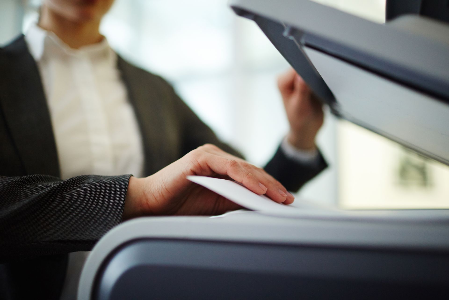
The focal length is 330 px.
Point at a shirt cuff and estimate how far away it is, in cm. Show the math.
Location: (299, 153)
Edges: (280, 146), (318, 160)
Size in pixels = sqrt((318 - 280)^2 + (160 - 146)^2) = 40 px
True size: about 7.5 cm
Depth = focal length * true size / size in pixels = 330 * 7.5 / 40 = 61.9 cm
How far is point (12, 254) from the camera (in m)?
0.336
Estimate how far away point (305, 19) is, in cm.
27.4
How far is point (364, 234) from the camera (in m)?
0.247
